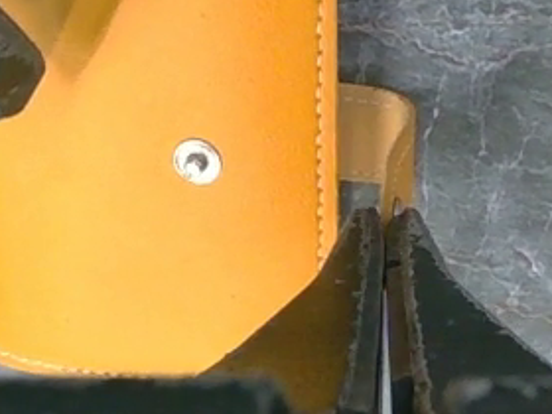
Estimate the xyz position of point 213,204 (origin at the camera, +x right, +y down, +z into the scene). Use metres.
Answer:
(-0.011, -0.001, 0.160)

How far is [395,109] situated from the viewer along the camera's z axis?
0.556ft

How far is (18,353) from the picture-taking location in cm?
18.6

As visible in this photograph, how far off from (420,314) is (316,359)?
1.7cm

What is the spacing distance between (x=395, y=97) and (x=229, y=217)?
41mm

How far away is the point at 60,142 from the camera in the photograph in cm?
16.0

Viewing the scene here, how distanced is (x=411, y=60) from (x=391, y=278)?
7.1 centimetres

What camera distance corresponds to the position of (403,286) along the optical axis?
0.348 feet

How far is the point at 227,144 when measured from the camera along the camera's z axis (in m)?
0.154

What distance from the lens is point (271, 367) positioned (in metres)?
0.083

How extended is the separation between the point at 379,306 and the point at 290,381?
0.025 meters

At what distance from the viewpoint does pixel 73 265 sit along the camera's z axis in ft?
0.565

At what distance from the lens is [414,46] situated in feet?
0.553

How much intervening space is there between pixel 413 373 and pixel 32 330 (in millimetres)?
118

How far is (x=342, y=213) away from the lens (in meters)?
0.170

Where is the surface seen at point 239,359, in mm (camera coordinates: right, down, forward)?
(-3, 15, 88)

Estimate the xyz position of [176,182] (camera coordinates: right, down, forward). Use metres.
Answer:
(-0.017, -0.005, 0.159)

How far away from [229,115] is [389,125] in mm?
35
